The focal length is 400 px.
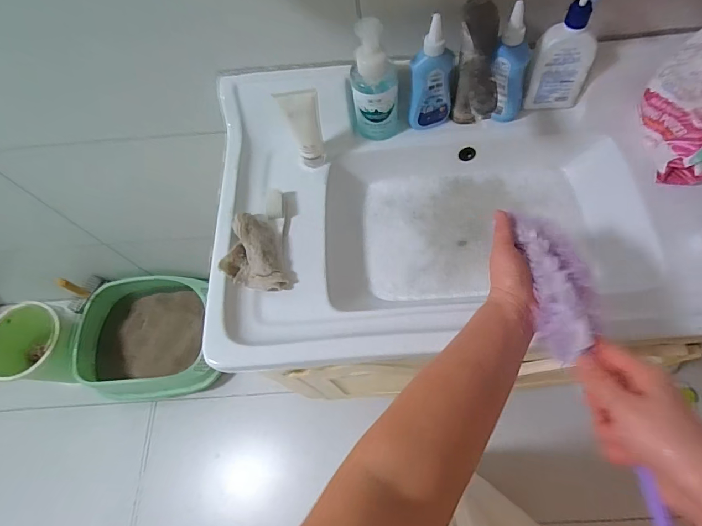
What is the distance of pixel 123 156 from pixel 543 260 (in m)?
1.240

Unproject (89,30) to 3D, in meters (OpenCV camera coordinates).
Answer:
(-0.665, -0.596, 1.093)

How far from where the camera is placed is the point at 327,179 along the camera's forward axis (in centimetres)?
66.7

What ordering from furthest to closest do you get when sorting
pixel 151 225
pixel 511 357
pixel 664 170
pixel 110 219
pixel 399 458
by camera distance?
pixel 151 225 → pixel 110 219 → pixel 664 170 → pixel 511 357 → pixel 399 458

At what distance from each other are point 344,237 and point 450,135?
255mm

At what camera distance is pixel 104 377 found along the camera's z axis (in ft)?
4.428

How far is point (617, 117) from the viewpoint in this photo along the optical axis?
0.615 metres

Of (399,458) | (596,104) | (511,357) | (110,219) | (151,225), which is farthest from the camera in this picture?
(151,225)

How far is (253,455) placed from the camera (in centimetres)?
145.7

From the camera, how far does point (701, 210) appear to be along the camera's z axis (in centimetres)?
56.9

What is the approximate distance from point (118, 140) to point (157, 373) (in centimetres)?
86.0

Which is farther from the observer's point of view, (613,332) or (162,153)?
(162,153)

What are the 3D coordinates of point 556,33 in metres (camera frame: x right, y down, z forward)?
(0.290, -0.323, 0.546)

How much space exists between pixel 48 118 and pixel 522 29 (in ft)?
3.503

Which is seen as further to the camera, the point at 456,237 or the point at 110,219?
the point at 110,219

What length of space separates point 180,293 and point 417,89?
50.09 inches

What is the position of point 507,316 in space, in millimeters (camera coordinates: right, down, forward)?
(146, 50, 363)

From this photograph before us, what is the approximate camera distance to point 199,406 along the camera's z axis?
1.353 m

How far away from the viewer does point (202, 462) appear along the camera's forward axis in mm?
1383

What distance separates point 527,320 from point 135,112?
4.220 feet

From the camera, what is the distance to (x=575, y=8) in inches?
20.56

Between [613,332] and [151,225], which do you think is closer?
[613,332]

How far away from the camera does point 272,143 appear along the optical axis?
676mm
